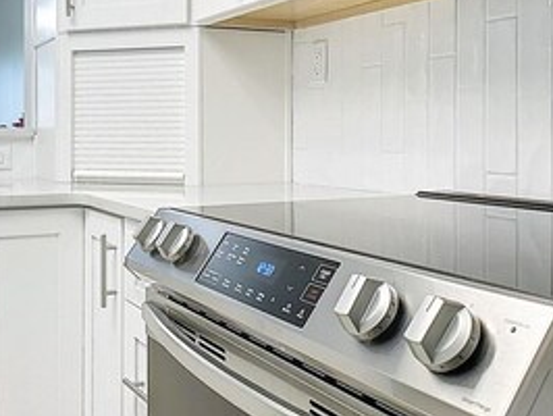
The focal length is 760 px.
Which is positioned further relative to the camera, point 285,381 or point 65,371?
point 65,371

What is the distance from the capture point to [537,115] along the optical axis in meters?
1.46

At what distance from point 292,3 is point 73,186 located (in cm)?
83

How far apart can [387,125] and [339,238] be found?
89 centimetres

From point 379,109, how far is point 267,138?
44 centimetres

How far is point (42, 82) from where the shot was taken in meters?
2.37

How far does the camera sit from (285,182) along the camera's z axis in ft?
7.17

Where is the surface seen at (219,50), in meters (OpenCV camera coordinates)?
(-0.16, -0.44, 2.10)

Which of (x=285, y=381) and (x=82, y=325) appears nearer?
(x=285, y=381)

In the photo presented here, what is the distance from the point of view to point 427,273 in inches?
29.5

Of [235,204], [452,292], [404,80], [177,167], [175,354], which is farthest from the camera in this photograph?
[177,167]

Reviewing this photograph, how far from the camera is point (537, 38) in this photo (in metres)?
1.45

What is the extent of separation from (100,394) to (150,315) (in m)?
0.56

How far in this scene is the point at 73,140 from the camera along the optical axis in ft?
7.19

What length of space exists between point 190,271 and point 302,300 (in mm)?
305

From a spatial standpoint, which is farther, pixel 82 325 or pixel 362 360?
pixel 82 325

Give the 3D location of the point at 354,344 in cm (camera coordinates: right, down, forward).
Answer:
(7, 13, 77)

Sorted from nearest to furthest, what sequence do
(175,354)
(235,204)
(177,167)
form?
(175,354)
(235,204)
(177,167)

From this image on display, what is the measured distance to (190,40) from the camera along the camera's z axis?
209cm

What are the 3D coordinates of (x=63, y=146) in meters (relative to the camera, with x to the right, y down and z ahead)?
(-0.64, -0.18, 2.19)

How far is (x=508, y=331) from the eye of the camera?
2.10 feet

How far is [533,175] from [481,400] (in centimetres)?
93

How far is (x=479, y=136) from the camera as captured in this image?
1.59 metres
